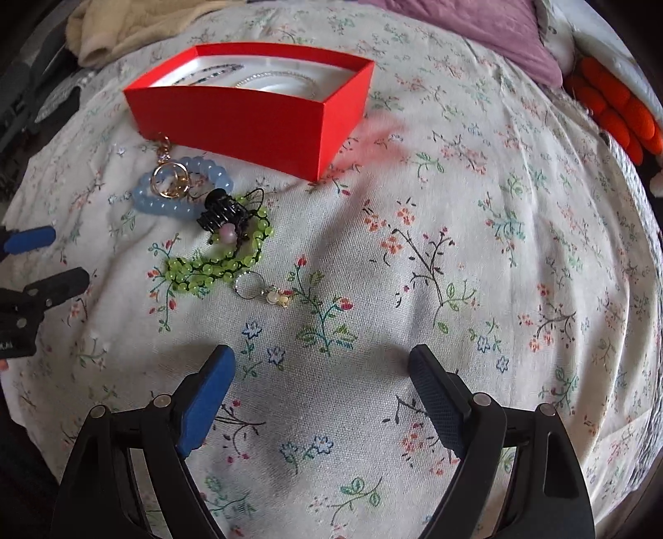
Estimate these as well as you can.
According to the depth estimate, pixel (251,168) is 15.0 centimeters from the camera.
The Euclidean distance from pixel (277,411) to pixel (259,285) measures 6.2 centimeters.
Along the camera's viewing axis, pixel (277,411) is 10.2 centimeters out.
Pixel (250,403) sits 10.4 centimeters from the camera.
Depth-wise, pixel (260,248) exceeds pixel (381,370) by 2.0 centimeters.
